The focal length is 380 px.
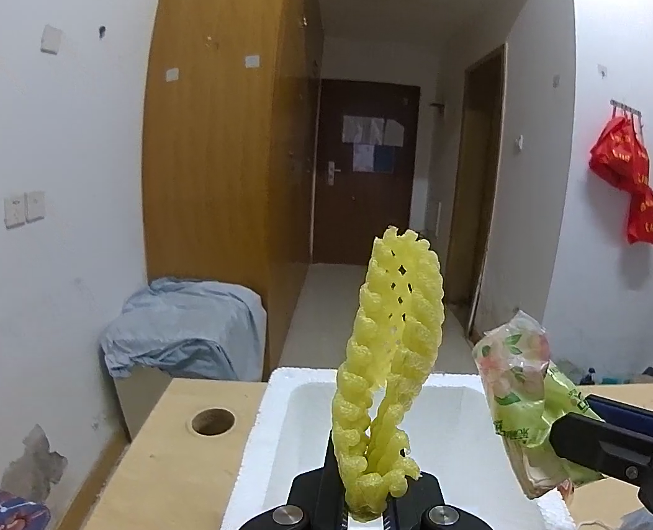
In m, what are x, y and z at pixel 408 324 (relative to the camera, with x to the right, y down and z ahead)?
(0.019, 0.014, 0.089)

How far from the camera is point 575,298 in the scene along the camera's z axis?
5.001 ft

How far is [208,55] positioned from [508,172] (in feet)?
5.60

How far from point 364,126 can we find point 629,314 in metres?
3.14

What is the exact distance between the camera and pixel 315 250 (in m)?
4.23

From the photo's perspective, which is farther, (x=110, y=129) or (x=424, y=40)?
(x=424, y=40)

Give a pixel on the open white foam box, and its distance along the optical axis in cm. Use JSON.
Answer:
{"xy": [261, 457], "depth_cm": 18.8}

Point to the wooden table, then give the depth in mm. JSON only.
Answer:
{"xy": [161, 468], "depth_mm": 362}

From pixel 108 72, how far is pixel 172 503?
1.48m

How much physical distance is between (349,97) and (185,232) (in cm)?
287.7

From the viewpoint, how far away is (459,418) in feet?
0.85

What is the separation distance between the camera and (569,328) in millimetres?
1561

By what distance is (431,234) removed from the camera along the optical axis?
3719 millimetres

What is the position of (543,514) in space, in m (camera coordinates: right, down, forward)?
(0.107, 0.120, 0.136)

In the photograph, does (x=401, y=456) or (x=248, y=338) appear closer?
(x=401, y=456)

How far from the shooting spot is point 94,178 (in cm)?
119.6

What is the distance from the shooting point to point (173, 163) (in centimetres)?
155.6

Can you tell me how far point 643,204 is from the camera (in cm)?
130.8

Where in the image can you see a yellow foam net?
[388, 369]

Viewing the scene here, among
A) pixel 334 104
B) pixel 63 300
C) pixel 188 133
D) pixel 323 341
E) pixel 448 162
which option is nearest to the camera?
pixel 63 300
